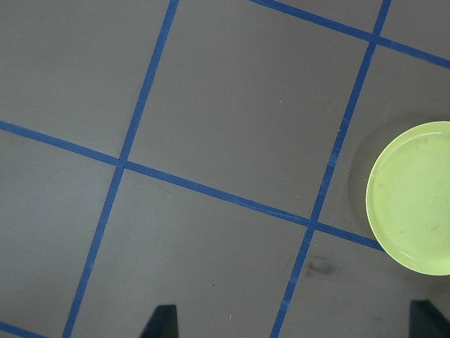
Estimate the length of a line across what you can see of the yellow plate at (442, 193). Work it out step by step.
True size ≈ 18.4 cm
Opposite edges: (441, 122), (441, 274)
Size in pixels = 274 - 122 = 152 px
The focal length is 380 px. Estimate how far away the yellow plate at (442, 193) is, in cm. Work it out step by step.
Depth = focal length * true size / size in pixels = 380 * 18.4 / 152 = 46.0 cm
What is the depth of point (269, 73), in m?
0.46
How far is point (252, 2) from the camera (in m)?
0.45
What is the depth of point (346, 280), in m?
0.47
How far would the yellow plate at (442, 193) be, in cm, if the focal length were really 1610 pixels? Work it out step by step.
Depth = focal length * true size / size in pixels = 1610 * 18.4 / 152 = 194.9 cm
